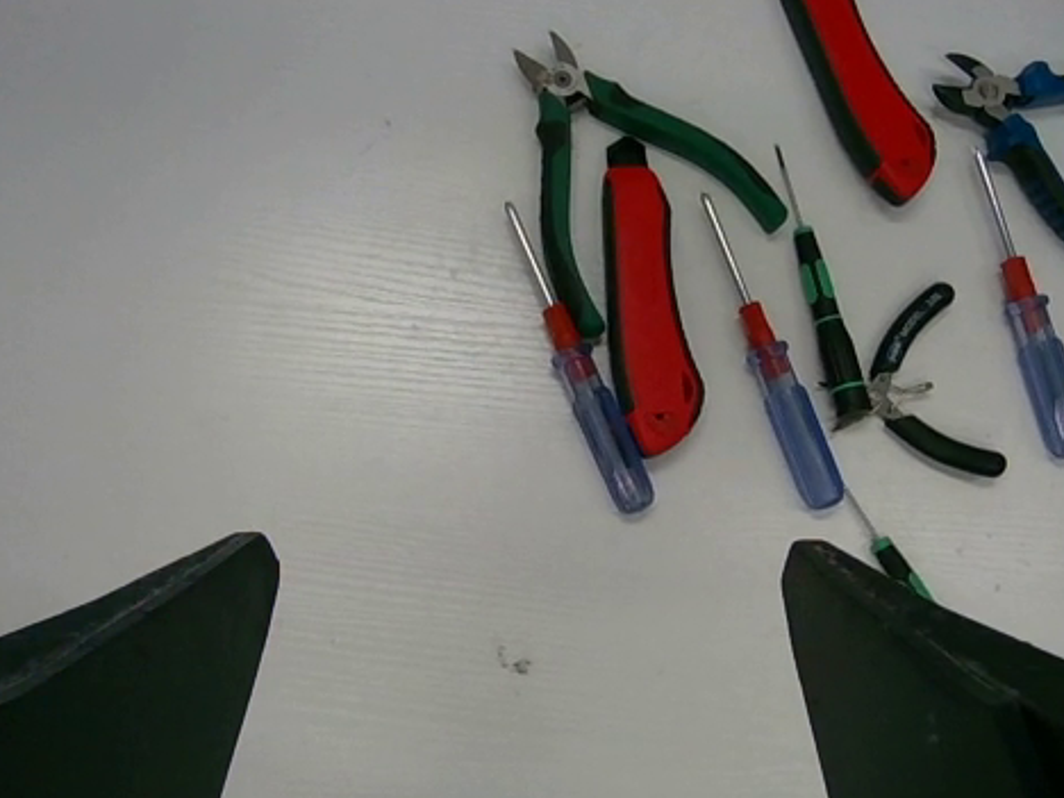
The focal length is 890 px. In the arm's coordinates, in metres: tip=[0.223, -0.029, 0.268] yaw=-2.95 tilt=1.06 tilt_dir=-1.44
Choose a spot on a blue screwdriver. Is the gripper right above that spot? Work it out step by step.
Blue screwdriver: at (1042, 360)
Going straight down, the gripper lands at: (488, 590)
Gap right in the picture ~ 0.267 m
Gap up in the picture ~ 0.113 m
Picture right, in the arm's axes = (cos(yaw), sin(yaw)) = (cos(-2.95), sin(-2.95)) = (-0.982, -0.190)
Picture up, in the arm's axes = (-sin(yaw), cos(yaw)) = (0.190, -0.982)
Move = gap right * picture right + gap up * picture up = 0.267 * (-0.982, -0.190) + 0.113 * (0.190, -0.982) = (-0.241, -0.162) m
New position = tip + move = (0.223, -0.029) + (-0.241, -0.162) = (-0.018, -0.191) m
Distance to move = sqrt((-0.241)**2 + (-0.162)**2) = 0.290 m
Lined up (within 0.02 m)? 0.290 >= 0.02, so no
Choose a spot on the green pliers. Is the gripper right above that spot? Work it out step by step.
Green pliers: at (562, 87)
Going straight down, the gripper lands at: (488, 590)
Gap right in the picture ~ 0.029 m
Gap up in the picture ~ 0.240 m
Picture right, in the arm's axes = (cos(yaw), sin(yaw)) = (cos(-2.95), sin(-2.95)) = (-0.982, -0.190)
Picture up, in the arm's axes = (-sin(yaw), cos(yaw)) = (0.190, -0.982)
Move = gap right * picture right + gap up * picture up = 0.029 * (-0.982, -0.190) + 0.240 * (0.190, -0.982) = (0.017, -0.241) m
New position = tip + move = (0.223, -0.029) + (0.017, -0.241) = (0.240, -0.270) m
Distance to move = sqrt(0.017**2 + (-0.241)**2) = 0.242 m
Lined up (within 0.02 m)? 0.242 >= 0.02, so no
